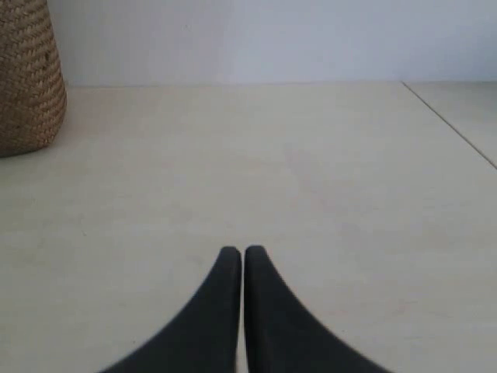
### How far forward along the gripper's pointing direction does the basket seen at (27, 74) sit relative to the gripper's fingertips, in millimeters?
Estimated 338 mm.

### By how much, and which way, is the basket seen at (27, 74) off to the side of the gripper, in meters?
0.238 m to the left, more or less.

